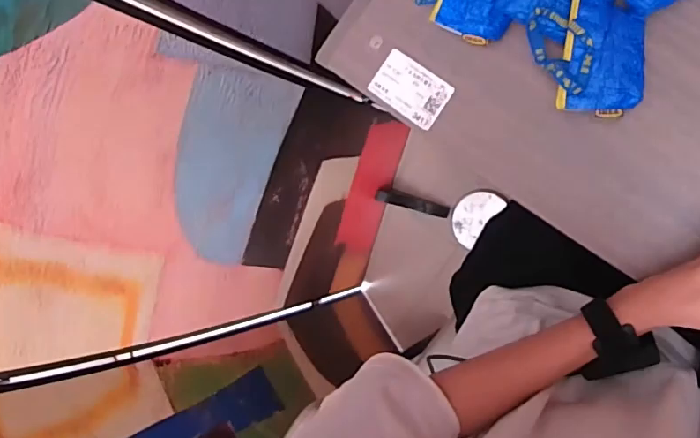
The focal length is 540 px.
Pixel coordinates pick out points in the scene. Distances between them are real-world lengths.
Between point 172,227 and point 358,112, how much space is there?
436 millimetres

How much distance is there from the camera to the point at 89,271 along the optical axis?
556mm

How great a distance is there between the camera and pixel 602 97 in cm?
41.7

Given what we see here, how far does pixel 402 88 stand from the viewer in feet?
1.730

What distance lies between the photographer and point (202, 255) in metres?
0.739

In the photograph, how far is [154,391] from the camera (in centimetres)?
65.5

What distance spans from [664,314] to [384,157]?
2.704 feet

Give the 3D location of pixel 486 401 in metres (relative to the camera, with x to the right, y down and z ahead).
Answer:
(0.101, 0.151, 0.414)

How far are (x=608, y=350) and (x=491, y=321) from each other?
0.746 feet

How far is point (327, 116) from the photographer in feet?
2.845

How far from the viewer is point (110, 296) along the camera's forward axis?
59.6cm

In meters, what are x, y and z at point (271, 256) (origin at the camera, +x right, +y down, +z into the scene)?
(-0.130, 0.064, 0.892)

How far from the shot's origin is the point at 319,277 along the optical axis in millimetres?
1052

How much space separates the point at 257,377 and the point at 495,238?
1.416 ft

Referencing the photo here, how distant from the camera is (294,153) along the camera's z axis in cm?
83.3

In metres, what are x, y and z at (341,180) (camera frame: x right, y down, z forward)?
(-0.016, -0.070, 1.010)
